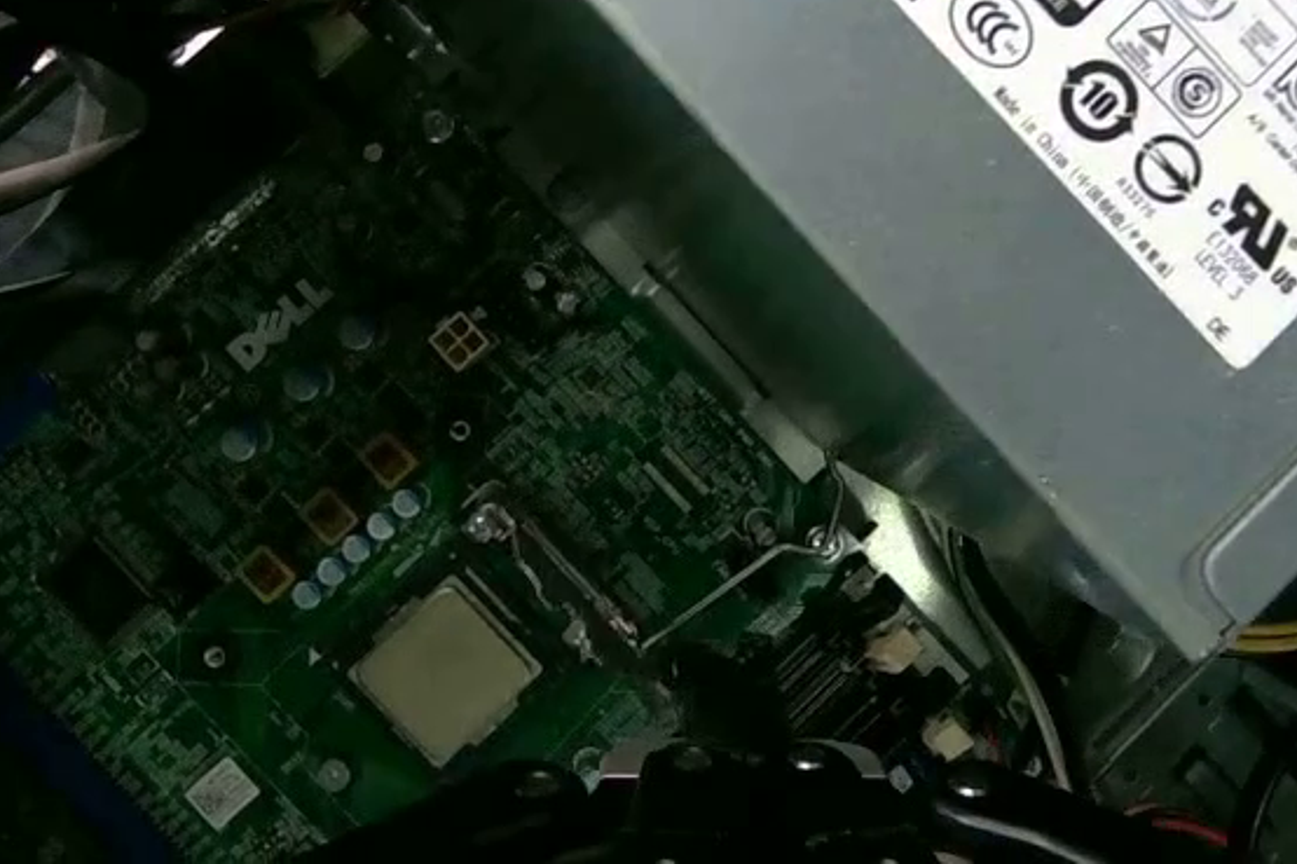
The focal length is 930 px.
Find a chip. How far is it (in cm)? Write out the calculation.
Location: (448, 675)
Edge pixels: (393, 618), (495, 724)
Span in pixels = sqrt((495 - 393)^2 + (724 - 618)^2) = 147 px
Real span ≈ 3.3 cm
Distance from the camera = focal length * real span / span in pixels = 930 * 3.3 / 147 = 20.9 cm
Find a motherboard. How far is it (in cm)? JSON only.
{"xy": [359, 518], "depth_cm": 21.0}
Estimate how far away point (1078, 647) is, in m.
0.230
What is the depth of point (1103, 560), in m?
0.077
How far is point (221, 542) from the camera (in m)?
0.210
